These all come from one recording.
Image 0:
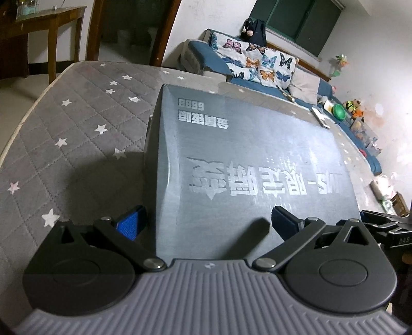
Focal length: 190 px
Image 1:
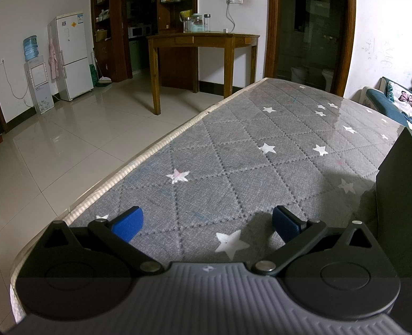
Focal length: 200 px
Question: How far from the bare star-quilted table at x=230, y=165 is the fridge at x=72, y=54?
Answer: 127.3 inches

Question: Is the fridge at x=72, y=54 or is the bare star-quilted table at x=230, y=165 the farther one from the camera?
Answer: the fridge

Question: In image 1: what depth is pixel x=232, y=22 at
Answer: 65.0 inches

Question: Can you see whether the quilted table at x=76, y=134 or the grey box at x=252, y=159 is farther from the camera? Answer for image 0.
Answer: the quilted table

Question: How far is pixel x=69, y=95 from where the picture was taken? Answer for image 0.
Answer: 12.7 inches

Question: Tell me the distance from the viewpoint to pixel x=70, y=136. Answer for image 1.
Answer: 61.0 inches

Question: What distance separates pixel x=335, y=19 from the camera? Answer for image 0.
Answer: 92.7 inches

